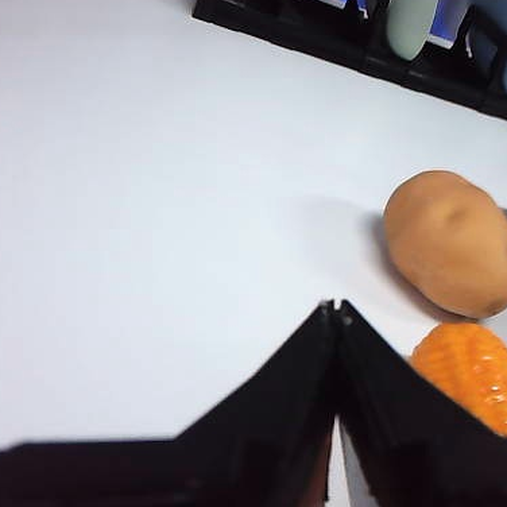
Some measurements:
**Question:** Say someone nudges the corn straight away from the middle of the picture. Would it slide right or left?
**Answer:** right

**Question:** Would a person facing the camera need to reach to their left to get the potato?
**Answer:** yes

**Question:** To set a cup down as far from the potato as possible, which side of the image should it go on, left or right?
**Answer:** left

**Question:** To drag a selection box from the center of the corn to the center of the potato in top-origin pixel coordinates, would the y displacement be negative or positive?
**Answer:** negative

